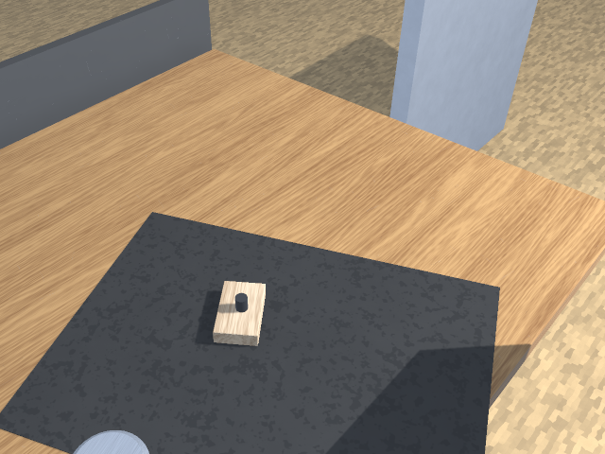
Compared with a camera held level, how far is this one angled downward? 40°
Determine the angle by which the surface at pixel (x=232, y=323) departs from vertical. 90°
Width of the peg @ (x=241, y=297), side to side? 13mm
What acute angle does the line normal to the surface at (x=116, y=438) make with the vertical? 1°
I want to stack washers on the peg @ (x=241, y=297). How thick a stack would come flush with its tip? 15mm
